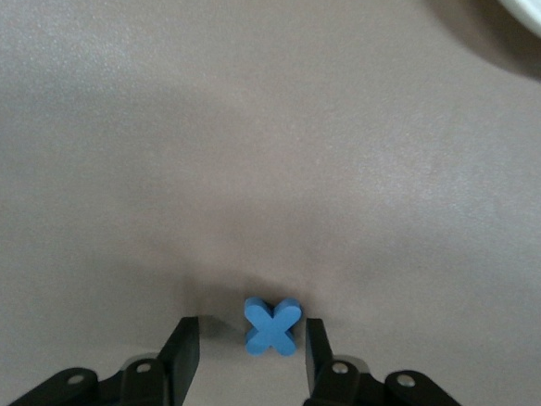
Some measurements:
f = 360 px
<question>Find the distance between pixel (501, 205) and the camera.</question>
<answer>15.3 cm</answer>
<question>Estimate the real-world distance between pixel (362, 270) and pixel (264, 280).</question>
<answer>4.3 cm</answer>
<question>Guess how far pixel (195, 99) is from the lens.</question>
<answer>14.0 cm</answer>
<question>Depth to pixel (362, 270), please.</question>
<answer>15.4 cm</answer>
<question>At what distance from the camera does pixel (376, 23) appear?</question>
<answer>13.9 cm</answer>
